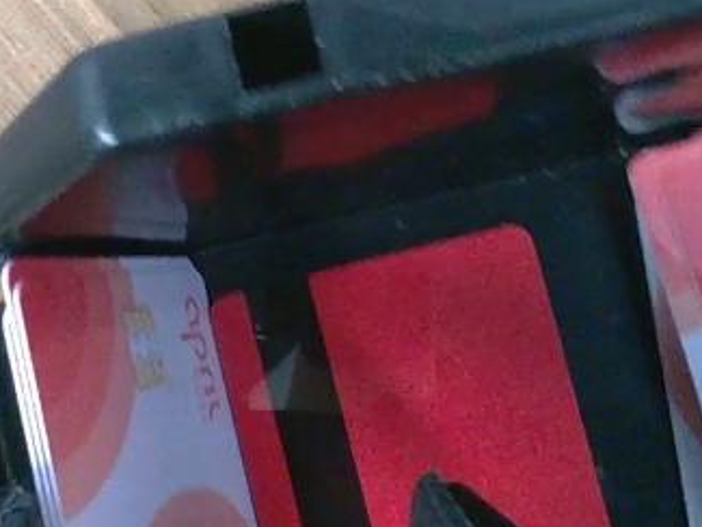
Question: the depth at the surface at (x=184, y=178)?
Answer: 8.2 centimeters

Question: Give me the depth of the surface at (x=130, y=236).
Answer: 10.9 centimeters

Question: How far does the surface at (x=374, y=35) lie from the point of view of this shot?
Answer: 6.8 centimeters

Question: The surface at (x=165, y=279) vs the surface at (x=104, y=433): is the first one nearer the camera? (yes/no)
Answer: No

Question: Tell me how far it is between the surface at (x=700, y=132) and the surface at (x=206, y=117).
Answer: 9.4 centimeters

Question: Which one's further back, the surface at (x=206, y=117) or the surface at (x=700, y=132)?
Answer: The surface at (x=700, y=132)

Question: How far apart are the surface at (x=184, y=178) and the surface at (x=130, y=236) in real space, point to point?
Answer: 2.9 centimeters

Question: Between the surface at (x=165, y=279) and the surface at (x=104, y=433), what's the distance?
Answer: 3.2 centimeters

